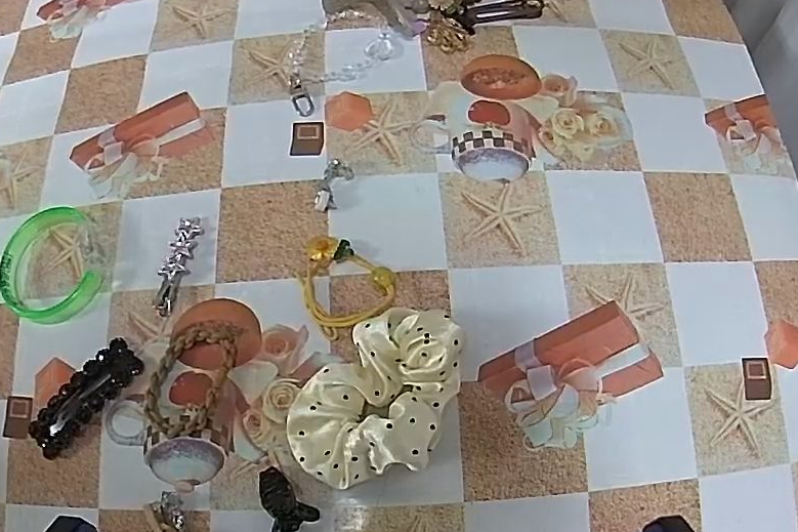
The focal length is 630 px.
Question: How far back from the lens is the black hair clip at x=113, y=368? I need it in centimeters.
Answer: 33.8 cm

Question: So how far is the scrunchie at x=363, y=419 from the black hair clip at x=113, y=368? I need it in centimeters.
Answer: 14.6 cm

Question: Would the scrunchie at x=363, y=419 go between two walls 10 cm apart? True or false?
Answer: true

